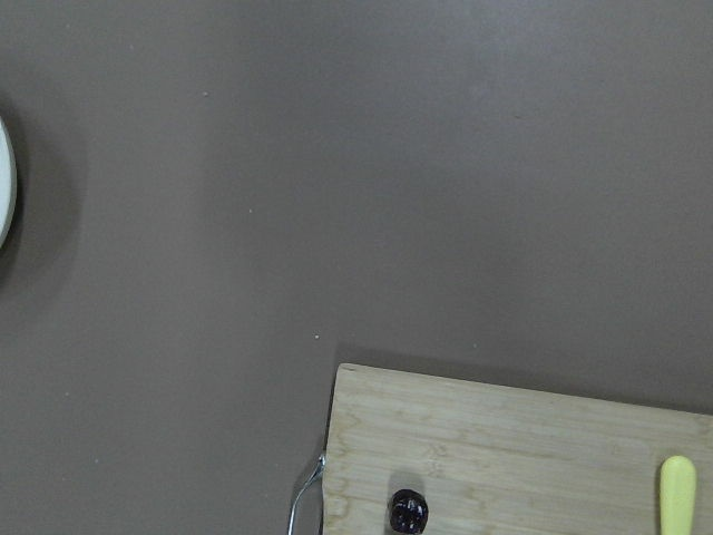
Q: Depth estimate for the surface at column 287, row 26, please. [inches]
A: 14.8
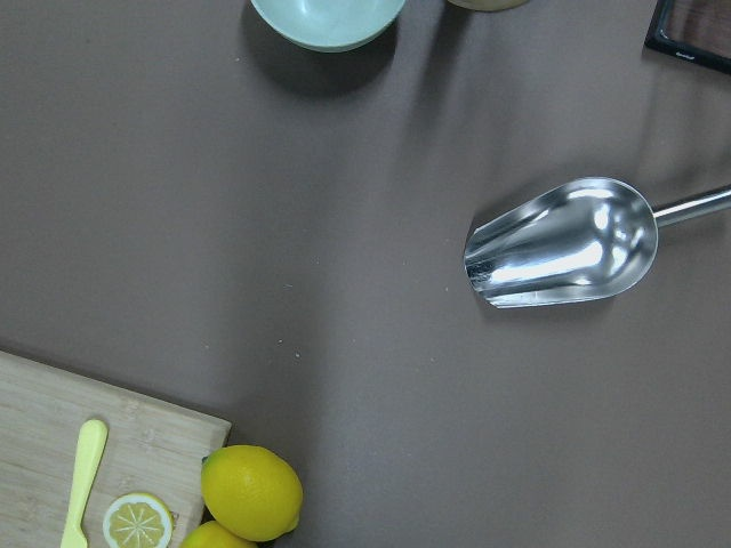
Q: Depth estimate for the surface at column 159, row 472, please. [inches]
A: 17.7
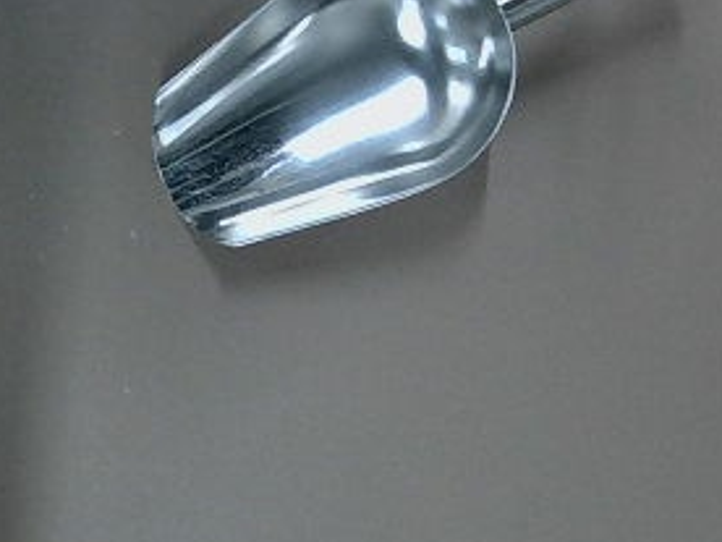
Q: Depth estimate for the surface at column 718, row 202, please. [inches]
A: 20.4
